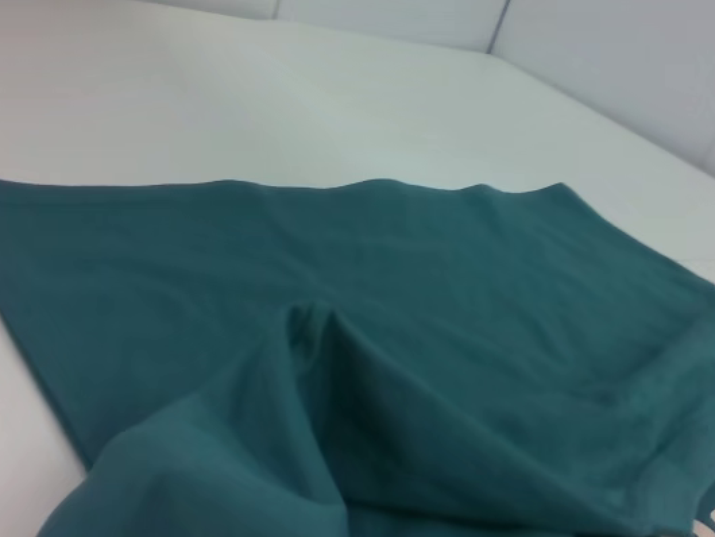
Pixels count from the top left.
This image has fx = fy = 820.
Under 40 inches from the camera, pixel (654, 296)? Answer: yes
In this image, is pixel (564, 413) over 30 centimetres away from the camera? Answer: yes
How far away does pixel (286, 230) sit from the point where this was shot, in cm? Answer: Roughly 52 centimetres.
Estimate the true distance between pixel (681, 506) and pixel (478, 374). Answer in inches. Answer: Roughly 4 inches in a straight line.
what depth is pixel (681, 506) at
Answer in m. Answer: Estimated at 0.38 metres.
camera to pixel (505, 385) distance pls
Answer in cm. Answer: That's 43 centimetres.
